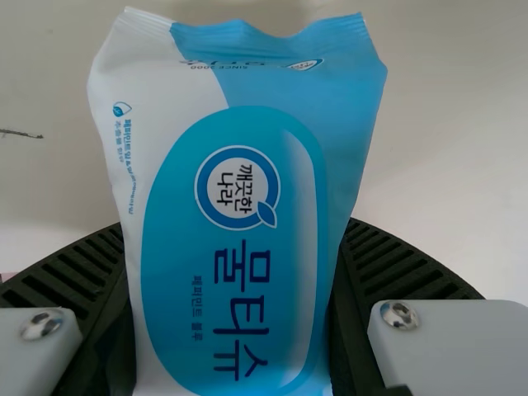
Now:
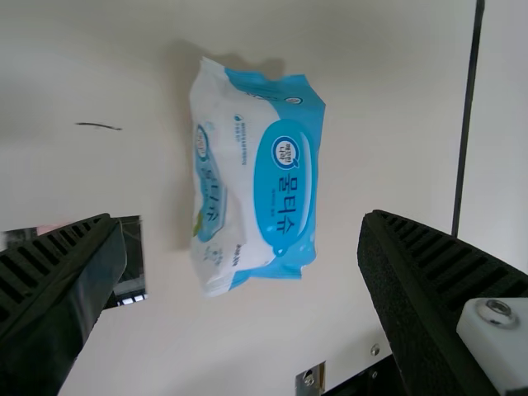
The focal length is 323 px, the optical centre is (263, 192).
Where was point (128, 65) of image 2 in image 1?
[42, 35]
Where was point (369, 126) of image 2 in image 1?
[502, 122]
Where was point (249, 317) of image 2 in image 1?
out of view
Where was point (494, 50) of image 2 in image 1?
out of view
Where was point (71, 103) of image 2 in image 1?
out of view
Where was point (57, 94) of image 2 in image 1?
out of view
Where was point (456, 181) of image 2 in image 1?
out of view
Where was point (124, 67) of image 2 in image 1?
[36, 38]
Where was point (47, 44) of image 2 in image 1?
out of view
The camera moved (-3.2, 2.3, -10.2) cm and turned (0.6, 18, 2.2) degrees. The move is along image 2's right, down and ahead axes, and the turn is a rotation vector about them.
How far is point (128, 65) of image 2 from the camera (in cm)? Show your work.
In image 1: (42, 35)
Lens distortion: small
Without the rotation = (42, 35) rotated by (-0.6, -18, -2.2) degrees = (-163, -2)
Shift in x = -163 − 128 = -291 px
Pixels from centre = -163 − 263 = -426 px
Depth = (focal length × move right − pixels from centre × move ahead) / shift = (323 × (-3.2) − (-426) × (-10.2)) / (-291) = (-1033.6 − 4345.2) / (-291) = -5378.8 / (-291) = 18.5 cm
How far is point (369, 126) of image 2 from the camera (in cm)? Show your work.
In image 1: (502, 122)
Lens distortion: small
Without the rotation = (502, 122) rotated by (-0.6, -18, -2.2) degrees = (369, 130)
Shift in y = 130 − 126 = 4 px, too small to triangulate
Estimated depth ≈ 29.8 cm
